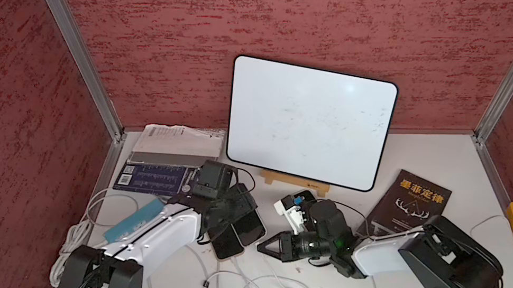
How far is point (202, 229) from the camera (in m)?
0.66
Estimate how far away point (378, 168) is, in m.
0.99
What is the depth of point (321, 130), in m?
0.98
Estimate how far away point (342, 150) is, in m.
0.98
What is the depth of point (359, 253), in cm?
71.7
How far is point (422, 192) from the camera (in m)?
1.05
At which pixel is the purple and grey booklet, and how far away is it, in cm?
(162, 156), 111.9 cm
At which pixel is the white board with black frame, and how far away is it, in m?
(324, 126), 0.982 m
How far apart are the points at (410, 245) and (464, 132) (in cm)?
84.8
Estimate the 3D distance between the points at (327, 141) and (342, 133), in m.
0.04
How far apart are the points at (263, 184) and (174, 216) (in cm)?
50.5
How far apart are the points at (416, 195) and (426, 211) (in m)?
0.06
